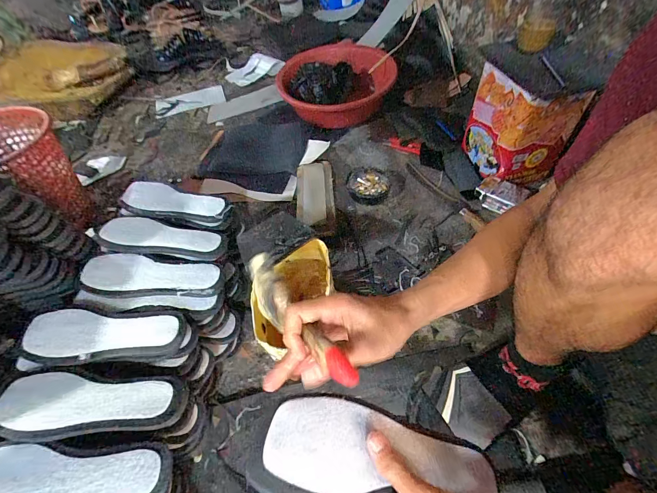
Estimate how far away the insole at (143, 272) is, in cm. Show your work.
Opposite edges: (80, 274), (223, 274)
Actual size ≈ 23.7 cm
Size in the image = 223 - 80 = 143 px
Focal length ≈ 320 px
Depth = focal length * actual size / size in the image = 320 * 23.7 / 143 = 53.0 cm
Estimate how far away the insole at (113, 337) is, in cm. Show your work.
Opposite edges: (21, 337), (183, 336)
Actual size ≈ 24.0 cm
Size in the image = sqrt((183 - 21)^2 + (337 - 336)^2) = 162 px
Depth = focal length * actual size / size in the image = 320 * 24.0 / 162 = 47.4 cm
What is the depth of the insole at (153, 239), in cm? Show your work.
Opposite edges: (96, 231), (227, 245)
Actual size ≈ 23.6 cm
Size in the image = sqrt((227 - 96)^2 + (245 - 231)^2) = 132 px
Depth = focal length * actual size / size in the image = 320 * 23.6 / 132 = 57.2 cm
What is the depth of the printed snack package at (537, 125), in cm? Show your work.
Opposite edges: (475, 94), (579, 122)
Actual size ≈ 23.4 cm
Size in the image = sqrt((579 - 475)^2 + (122 - 94)^2) = 108 px
Depth = focal length * actual size / size in the image = 320 * 23.4 / 108 = 69.3 cm
